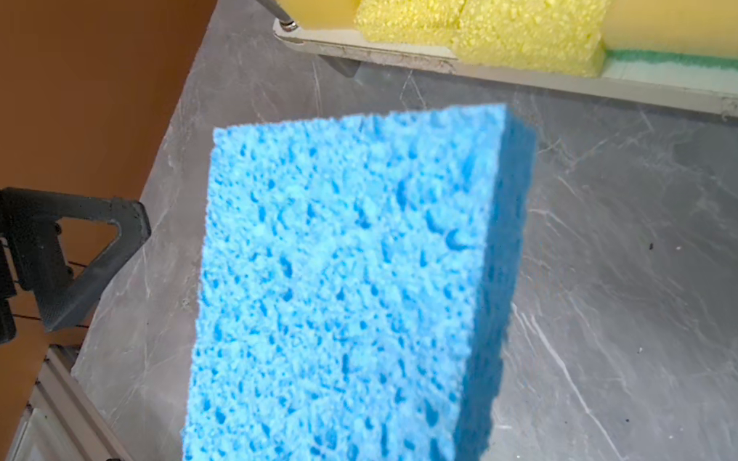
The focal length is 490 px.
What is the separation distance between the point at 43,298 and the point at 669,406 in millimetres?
305

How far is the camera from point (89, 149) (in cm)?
59.7

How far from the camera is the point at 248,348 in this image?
107 mm

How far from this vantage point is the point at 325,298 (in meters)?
0.10

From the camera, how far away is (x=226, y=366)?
0.11 meters

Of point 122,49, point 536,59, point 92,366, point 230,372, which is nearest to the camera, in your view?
point 230,372

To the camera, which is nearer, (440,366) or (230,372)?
(440,366)

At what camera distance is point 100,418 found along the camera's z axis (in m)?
0.51

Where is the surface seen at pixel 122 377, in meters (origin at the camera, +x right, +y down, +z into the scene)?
(-0.255, 0.146, 0.508)

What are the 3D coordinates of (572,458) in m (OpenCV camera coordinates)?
(0.107, 0.113, 0.240)

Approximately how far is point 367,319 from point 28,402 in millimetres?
706

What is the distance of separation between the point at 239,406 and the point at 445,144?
0.07 metres

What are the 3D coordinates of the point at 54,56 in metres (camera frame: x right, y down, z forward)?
(-0.326, -0.166, 0.553)

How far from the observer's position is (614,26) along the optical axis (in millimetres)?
210

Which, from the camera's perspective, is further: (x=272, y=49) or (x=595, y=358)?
(x=272, y=49)

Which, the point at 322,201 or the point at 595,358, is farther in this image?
the point at 595,358

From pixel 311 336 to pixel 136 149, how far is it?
1.993 ft

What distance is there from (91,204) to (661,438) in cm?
28.6

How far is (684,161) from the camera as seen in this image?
0.25 m

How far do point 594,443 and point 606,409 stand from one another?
18 mm

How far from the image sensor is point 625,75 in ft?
0.72

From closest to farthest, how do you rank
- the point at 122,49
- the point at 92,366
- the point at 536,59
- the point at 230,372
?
the point at 230,372 → the point at 536,59 → the point at 92,366 → the point at 122,49

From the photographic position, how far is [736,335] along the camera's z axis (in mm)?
216
